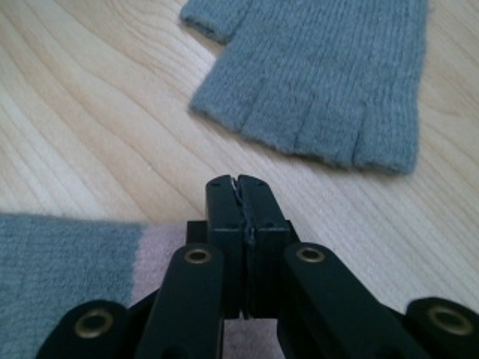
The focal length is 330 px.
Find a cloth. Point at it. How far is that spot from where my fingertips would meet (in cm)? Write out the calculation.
Where the fingertips would meet: pixel (233, 198), depth ~ 11.2 cm
Cloth: pixel (307, 87), depth ~ 13.4 cm
Forward = object depth - fingertip depth = 13.4 - 11.2 = 2.2 cm
Right of the fingertips ~ 3.2 cm
Down from the fingertips ~ -4.4 cm
Total distance = sqrt(forward**2 + right**2 + down**2) = sqrt(2.2**2 + 3.2**2 + (-4.4)**2) = 5.9 cm
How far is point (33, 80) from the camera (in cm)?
14.6
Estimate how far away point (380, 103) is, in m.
0.131
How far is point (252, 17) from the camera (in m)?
0.144
